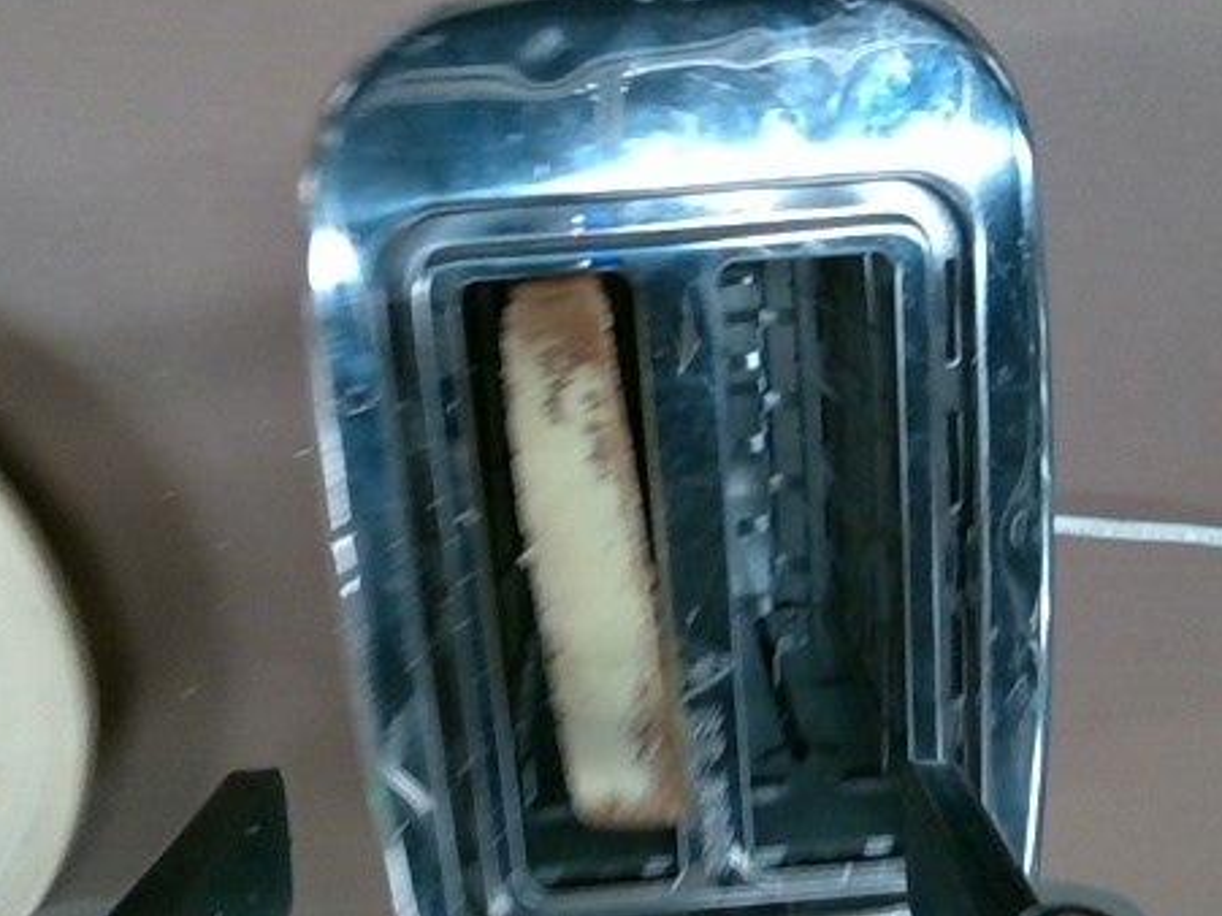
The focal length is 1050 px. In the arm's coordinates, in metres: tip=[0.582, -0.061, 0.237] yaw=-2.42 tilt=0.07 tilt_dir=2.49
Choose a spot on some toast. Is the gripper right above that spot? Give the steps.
Toast: at (586, 551)
Where the gripper would land: (605, 685)
Offset right in the image ~ -0.003 m
Offset up in the image ~ 0.027 m
Image right, in the arm's axes = (cos(yaw), sin(yaw)) = (cos(-2.42), sin(-2.42)) = (-0.751, -0.661)
Image up, in the arm's axes = (-sin(yaw), cos(yaw)) = (0.661, -0.751)
Move = offset right * image right + offset up * image up = -0.003 * (-0.751, -0.661) + 0.027 * (0.661, -0.751) = (0.020, -0.018) m
New position = tip + move = (0.582, -0.061) + (0.020, -0.018) = (0.602, -0.079) m
Length of the move = sqrt(0.020**2 + (-0.018)**2) = 0.027 m
Lined up (within 0.02 m)? 0.027 >= 0.02, so no
